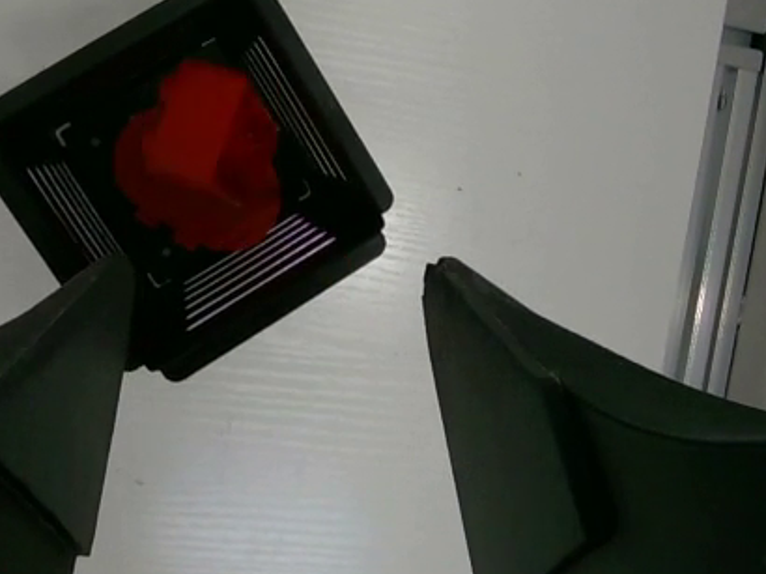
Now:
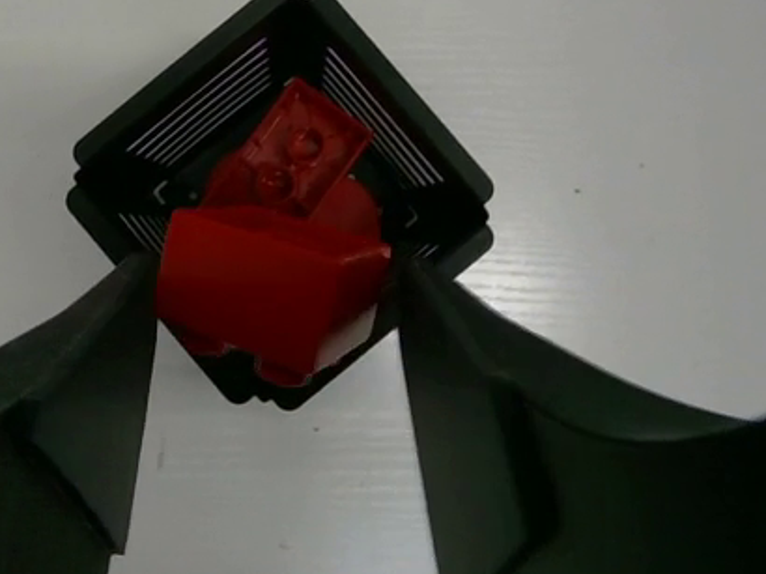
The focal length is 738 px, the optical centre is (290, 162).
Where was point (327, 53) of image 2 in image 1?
[256, 40]
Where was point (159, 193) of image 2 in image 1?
[61, 135]
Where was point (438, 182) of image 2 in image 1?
[340, 178]
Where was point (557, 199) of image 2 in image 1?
[440, 193]
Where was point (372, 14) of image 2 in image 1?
out of view
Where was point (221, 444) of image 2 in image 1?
hidden
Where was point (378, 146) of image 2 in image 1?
[288, 130]
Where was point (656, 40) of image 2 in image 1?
[553, 59]
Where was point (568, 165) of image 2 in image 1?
[456, 163]
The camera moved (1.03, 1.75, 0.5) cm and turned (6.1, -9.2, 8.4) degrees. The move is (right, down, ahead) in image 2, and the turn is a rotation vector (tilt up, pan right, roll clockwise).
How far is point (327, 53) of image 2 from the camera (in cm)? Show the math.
In image 1: (256, 40)
Lens distortion: small
Corrected for the turn = (256, 40) rotated by (-6.1, 9.2, -8.4) degrees = (363, 117)
Shift in y = 117 − 53 = 64 px
Pixels from centre = 117 − 162 = -45 px
Depth = (focal length × move down − pixels from centre × move ahead) / shift = (738 × 1.75 − (-45) × 0.5) / 64 = (1291.5 − (-22.5)) / 64 = 1314 / 64 = 20.5 cm
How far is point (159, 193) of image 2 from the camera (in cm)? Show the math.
In image 1: (61, 135)
Lens distortion: small
Corrected for the turn = (61, 135) rotated by (-6.1, 9.2, -8.4) degrees = (189, 237)
Shift in y = 237 − 193 = 44 px
Pixels from centre = 237 − 162 = 75 px
Depth = (focal length × move down − pixels from centre × move ahead) / shift = (738 × 1.75 − 75 × 0.5) / 44 = (1291.5 − 37.5) / 44 = 1254 / 44 = 28.5 cm
